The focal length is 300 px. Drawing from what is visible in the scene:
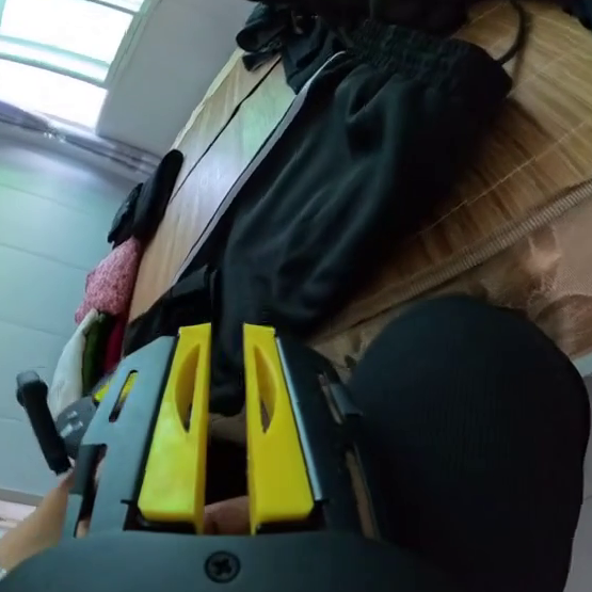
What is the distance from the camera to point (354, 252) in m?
0.27

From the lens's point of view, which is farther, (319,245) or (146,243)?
(146,243)

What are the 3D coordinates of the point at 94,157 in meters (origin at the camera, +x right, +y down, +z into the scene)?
(-1.992, -1.551, 2.486)

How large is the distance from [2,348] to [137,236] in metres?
1.42

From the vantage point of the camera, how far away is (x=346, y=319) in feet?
0.95

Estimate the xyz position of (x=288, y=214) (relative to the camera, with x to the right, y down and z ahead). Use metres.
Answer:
(-0.007, -0.105, 0.385)

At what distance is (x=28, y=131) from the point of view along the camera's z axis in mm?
1994

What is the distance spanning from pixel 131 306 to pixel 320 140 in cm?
112.3

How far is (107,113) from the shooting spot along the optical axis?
2235 mm

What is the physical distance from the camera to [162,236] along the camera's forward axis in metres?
1.08

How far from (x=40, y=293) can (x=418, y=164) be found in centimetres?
256.2

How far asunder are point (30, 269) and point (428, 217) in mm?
2669

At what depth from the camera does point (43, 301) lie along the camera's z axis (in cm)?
174.7

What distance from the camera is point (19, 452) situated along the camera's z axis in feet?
3.89

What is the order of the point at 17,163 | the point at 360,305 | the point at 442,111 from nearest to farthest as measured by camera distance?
the point at 442,111, the point at 360,305, the point at 17,163

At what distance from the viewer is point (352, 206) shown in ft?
0.94

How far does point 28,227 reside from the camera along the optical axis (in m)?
1.85

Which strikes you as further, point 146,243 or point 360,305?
point 146,243

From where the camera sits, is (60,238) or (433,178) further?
(60,238)

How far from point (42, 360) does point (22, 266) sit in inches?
32.37

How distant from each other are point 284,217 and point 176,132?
284.1 centimetres

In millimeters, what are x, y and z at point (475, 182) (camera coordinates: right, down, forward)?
(154, -97, 227)

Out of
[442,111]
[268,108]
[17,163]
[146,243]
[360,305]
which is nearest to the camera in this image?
[442,111]
